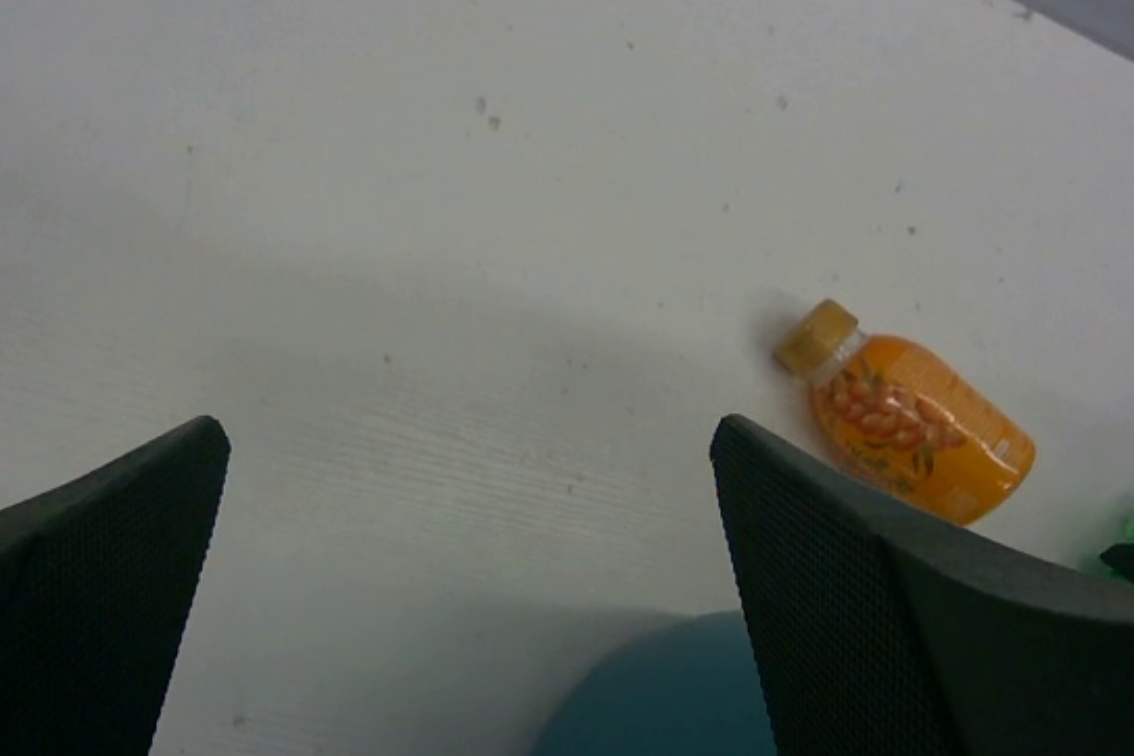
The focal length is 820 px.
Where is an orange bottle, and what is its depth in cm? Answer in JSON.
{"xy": [901, 418], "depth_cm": 37.4}
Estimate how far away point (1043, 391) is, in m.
0.483
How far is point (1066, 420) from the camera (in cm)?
48.3
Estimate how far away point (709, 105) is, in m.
0.449
